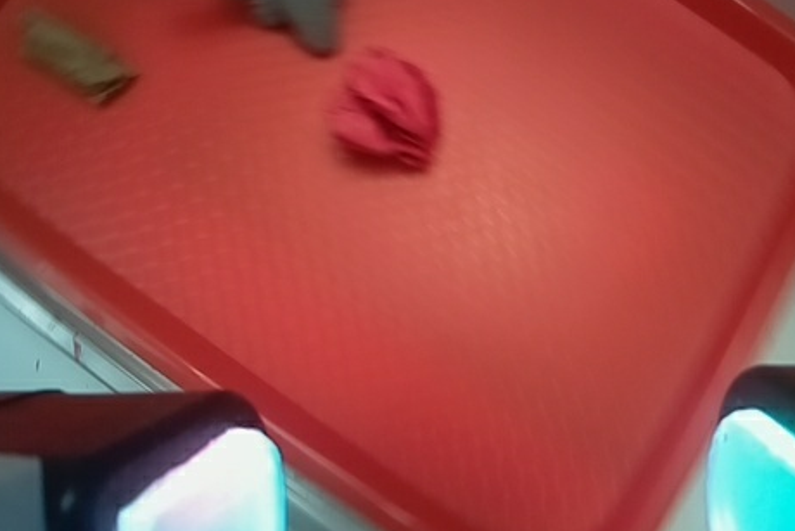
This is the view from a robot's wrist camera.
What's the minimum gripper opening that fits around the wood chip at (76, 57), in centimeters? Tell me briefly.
In reality, the wood chip at (76, 57) is 2.5 centimeters wide.
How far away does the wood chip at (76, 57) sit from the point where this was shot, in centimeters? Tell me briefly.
The estimated depth of the wood chip at (76, 57) from the camera is 27.9 centimeters.
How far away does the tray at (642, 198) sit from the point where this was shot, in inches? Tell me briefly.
The tray at (642, 198) appears at a camera distance of 11.4 inches.
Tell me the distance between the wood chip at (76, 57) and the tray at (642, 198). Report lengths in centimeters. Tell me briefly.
The estimated distance from the tray at (642, 198) to the wood chip at (76, 57) is 29.8 centimeters.
